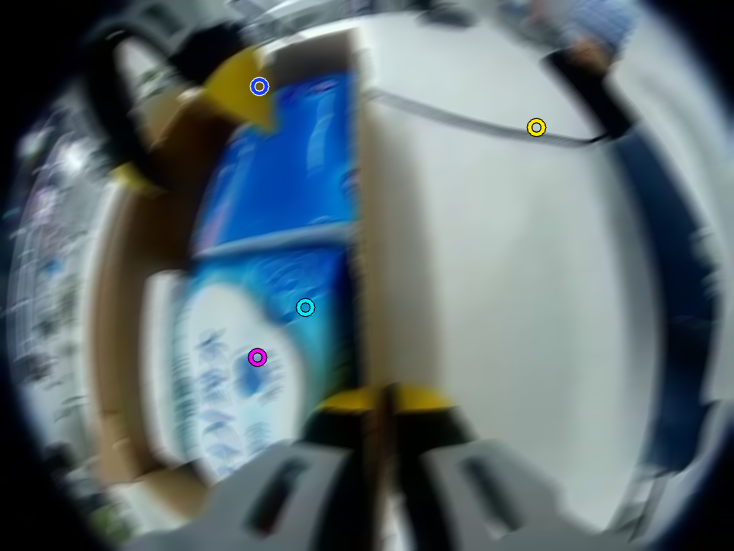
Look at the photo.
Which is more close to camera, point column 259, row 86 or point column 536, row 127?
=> Point column 259, row 86.
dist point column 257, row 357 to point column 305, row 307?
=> 2.8 cm.
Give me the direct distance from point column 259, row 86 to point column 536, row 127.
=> 22.7 cm.
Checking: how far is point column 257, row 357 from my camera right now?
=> 8.0 cm.
